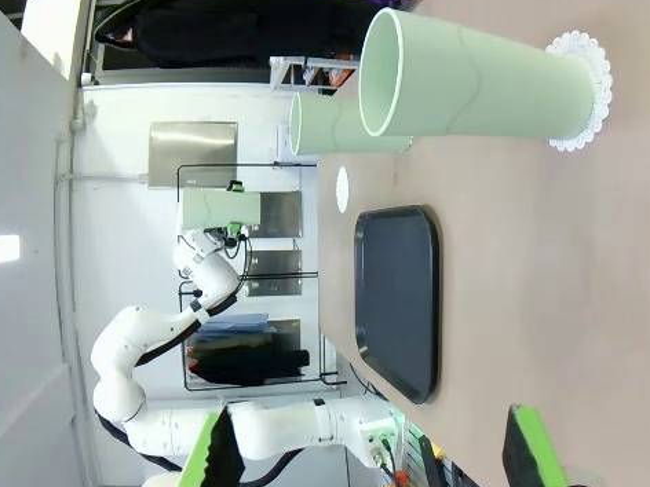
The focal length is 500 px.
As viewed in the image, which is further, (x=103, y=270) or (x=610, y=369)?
(x=103, y=270)

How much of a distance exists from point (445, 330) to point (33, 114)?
149.06 inches

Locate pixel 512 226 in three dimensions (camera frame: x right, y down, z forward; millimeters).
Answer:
(171, -17, 436)

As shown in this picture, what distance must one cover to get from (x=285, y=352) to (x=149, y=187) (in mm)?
1943

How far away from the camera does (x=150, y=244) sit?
170.65 inches

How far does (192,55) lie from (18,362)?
92.03 inches

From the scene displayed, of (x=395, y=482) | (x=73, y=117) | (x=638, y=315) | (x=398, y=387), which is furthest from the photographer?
(x=73, y=117)

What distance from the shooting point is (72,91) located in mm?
4127

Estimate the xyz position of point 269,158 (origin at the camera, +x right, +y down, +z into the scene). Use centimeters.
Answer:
(-51.9, -78.3, 456.3)

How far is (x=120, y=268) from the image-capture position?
4.277 meters

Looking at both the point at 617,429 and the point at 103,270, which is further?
the point at 103,270

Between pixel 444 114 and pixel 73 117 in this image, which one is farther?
pixel 73 117

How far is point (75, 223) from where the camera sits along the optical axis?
4.199 meters

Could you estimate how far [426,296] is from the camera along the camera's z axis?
0.620m

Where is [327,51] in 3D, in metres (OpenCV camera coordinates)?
(-0.002, -1.022, 2.532)

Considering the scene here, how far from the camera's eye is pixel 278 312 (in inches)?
177.31

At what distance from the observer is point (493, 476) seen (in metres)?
0.458

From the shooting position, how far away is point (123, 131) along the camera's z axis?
429.7 centimetres

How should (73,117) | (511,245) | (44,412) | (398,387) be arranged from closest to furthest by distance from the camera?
1. (511,245)
2. (398,387)
3. (44,412)
4. (73,117)

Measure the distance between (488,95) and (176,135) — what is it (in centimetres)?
443.5

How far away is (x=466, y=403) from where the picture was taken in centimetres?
52.4

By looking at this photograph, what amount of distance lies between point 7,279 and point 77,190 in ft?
4.905

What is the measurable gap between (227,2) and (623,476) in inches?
95.43
